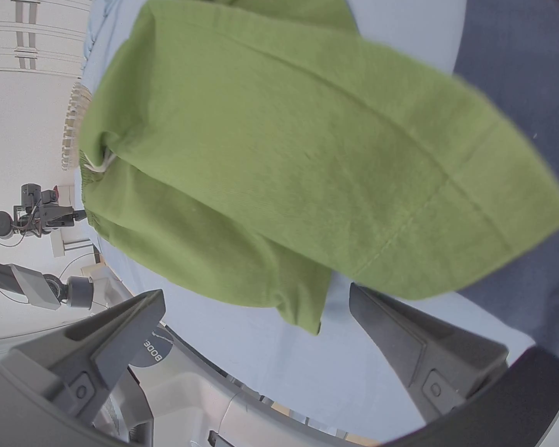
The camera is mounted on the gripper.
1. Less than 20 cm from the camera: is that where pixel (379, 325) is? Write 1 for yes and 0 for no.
1
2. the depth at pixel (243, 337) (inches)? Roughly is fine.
~6 in
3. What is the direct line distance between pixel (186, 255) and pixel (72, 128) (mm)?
~545 mm
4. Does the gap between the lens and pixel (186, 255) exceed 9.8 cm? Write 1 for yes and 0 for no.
1
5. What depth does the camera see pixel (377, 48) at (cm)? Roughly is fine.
~6 cm
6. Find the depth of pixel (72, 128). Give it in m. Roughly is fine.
~0.30 m
